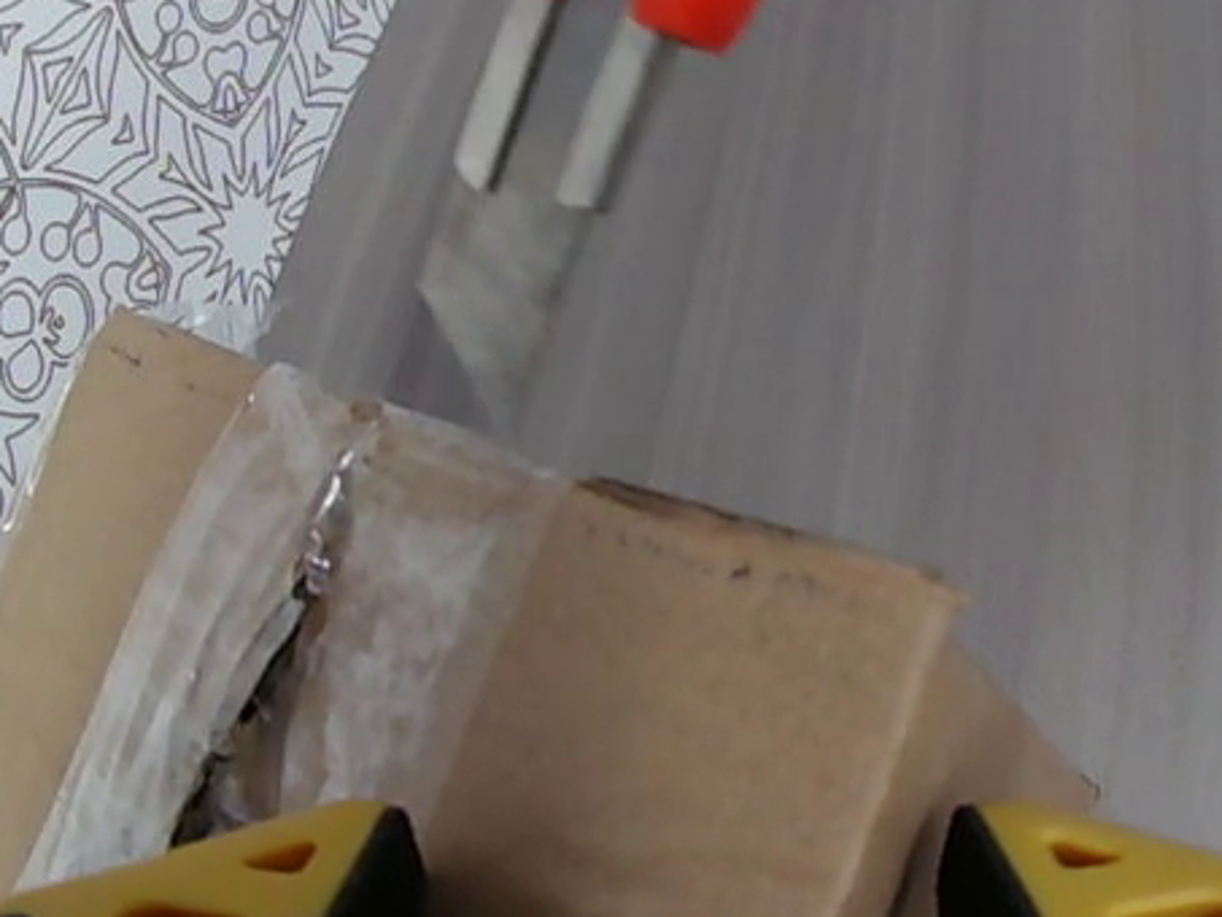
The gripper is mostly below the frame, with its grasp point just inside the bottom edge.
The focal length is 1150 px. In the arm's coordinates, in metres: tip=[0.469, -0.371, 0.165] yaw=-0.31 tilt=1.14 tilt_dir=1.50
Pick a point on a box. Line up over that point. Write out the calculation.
Box: pixel (683, 737)
Spot straight below the gripper: (695, 869)
Gap right in the image ≈ 0.005 m
Gap up in the image ≈ 0.010 m
Image right, in the arm's axes = (cos(yaw), sin(yaw)) = (cos(-0.31), sin(-0.31)) = (0.952, -0.305)
Image up, in the arm's axes = (-sin(yaw), cos(yaw)) = (0.305, 0.952)
Move = gap right × image right + gap up × image up = 0.005 × (0.952, -0.305) + 0.010 × (0.305, 0.952) = (0.008, 0.008) m
New position = tip + move = (0.469, -0.371) + (0.008, 0.008) = (0.477, -0.363) m
Length of the move = √(0.008² + 0.008²) = 0.011 m
Lined up before the move (within 0.02 m)? 0.011 < 0.02, so yes
